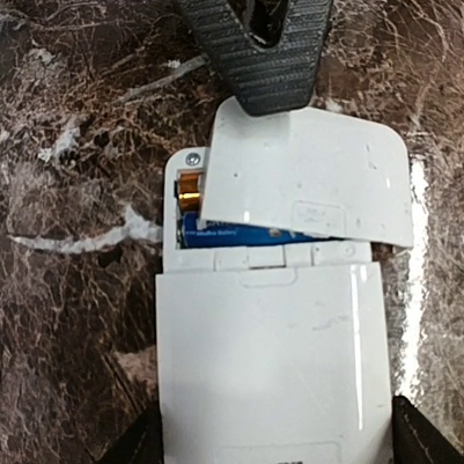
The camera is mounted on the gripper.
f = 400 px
> For the gold battery, give the up-or-down offset from the gripper's boresight in the wrist image. In cm, please.
You need 5.2 centimeters up.
> does the gripper need to shift right to line up with the gold battery
Return a boolean.
false
> What is the projected distance from the fingertips to the gold battery along the approach direction (cm)?
Something like 3.2 centimeters.
